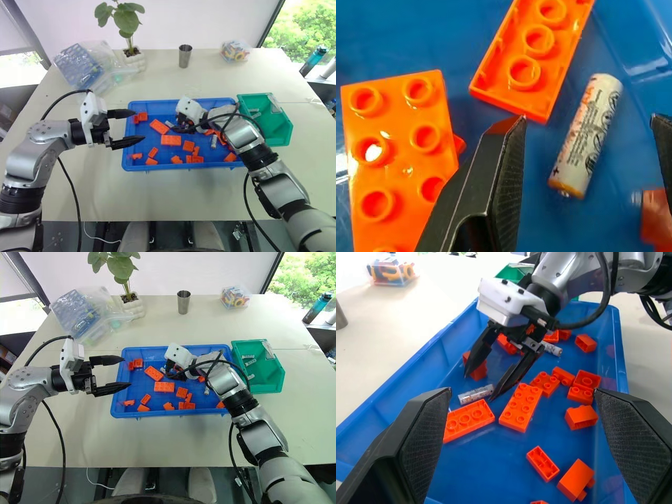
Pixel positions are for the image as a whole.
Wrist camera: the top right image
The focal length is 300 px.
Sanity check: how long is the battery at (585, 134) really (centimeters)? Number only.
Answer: 5.1
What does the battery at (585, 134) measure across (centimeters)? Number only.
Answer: 1.4
